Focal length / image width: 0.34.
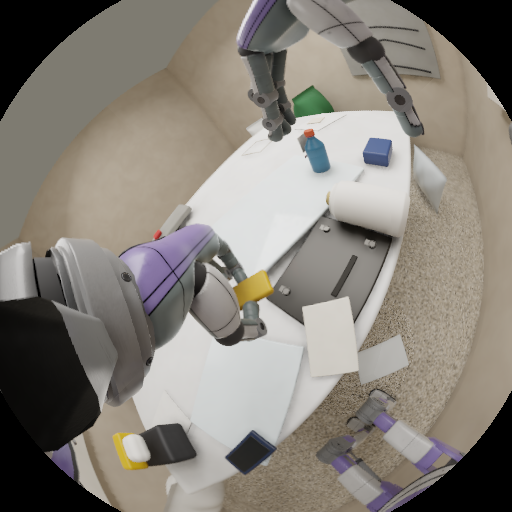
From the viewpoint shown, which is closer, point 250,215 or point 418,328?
point 250,215

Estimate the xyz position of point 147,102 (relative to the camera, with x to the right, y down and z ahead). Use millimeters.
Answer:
(-1980, -2802, 1838)

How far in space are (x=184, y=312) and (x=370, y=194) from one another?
365mm

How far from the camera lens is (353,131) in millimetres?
581

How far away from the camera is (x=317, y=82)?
1259 mm

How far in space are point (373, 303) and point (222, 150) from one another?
3969 mm

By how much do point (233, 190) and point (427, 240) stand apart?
1.326 metres

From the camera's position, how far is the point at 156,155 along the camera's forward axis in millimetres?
2439

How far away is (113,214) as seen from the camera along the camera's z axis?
226.5 cm

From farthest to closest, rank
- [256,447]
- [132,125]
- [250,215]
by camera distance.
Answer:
1. [132,125]
2. [250,215]
3. [256,447]

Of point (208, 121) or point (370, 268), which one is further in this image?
point (208, 121)

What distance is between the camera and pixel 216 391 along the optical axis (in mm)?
319

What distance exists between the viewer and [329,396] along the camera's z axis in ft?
2.311

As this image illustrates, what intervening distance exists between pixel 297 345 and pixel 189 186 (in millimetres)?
3506

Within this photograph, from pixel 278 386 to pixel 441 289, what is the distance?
115.3 cm

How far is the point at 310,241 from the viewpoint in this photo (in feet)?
1.343

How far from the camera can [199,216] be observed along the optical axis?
82.8 centimetres

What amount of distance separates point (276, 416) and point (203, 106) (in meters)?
4.216

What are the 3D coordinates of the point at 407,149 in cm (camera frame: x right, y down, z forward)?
(55.4, -38.9, 37.7)

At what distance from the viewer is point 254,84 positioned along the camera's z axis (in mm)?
85

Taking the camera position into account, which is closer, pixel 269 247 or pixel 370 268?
pixel 370 268

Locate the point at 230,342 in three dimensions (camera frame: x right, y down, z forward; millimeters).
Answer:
(-16, 56, 102)

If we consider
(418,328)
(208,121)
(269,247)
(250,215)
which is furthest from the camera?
(208,121)
